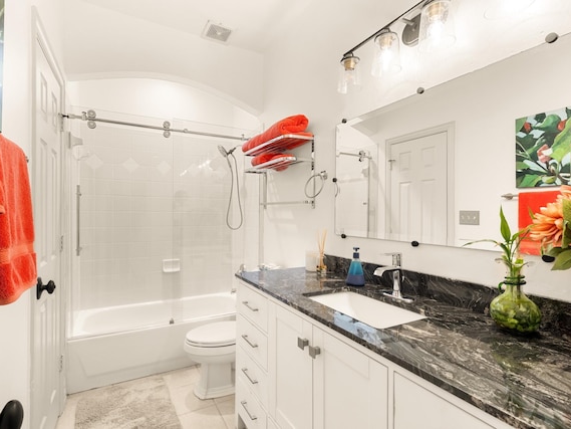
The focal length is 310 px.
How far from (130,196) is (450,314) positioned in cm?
278

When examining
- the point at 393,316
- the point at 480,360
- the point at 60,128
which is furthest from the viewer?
the point at 60,128

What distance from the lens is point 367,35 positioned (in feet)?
5.65

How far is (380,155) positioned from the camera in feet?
5.42

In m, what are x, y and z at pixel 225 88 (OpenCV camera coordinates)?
(-0.52, -1.08, 2.68)

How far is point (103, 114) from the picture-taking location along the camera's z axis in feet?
8.62

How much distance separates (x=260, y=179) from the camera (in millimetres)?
2852

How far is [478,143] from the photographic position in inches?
48.0

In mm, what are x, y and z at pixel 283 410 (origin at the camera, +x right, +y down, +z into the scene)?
(-10, 841, 1347)

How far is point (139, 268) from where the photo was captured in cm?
297

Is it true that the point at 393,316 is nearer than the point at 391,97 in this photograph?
Yes

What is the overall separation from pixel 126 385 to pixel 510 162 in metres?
2.66

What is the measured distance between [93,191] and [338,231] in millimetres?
2247

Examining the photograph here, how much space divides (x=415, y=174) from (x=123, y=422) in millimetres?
2156

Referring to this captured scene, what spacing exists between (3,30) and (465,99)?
1.61 metres

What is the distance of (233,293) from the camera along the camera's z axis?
3167mm

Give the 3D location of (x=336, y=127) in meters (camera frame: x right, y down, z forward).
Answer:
(0.32, -0.54, 1.96)

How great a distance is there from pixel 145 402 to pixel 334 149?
6.81ft

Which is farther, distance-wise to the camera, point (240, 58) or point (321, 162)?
point (240, 58)

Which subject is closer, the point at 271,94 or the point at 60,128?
the point at 60,128

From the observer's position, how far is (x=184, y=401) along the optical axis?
2068mm

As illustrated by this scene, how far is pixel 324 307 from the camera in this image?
1216mm

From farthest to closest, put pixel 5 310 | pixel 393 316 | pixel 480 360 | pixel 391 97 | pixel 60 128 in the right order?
pixel 60 128 → pixel 391 97 → pixel 393 316 → pixel 5 310 → pixel 480 360
